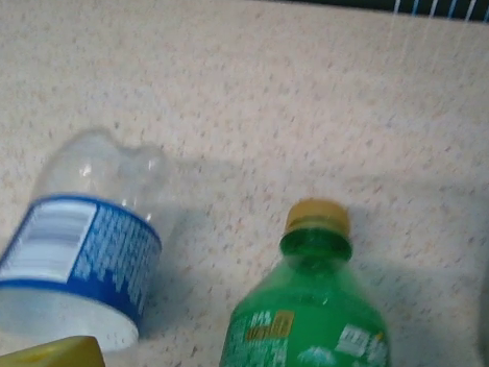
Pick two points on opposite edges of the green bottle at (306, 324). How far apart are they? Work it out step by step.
Physical span ~ 5.5 cm
Edge pixels: (228, 324), (385, 324)
Span in pixels = 385 - 228 = 157 px
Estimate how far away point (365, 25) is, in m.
0.39
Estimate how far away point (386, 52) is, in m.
0.36
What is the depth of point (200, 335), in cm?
18.5
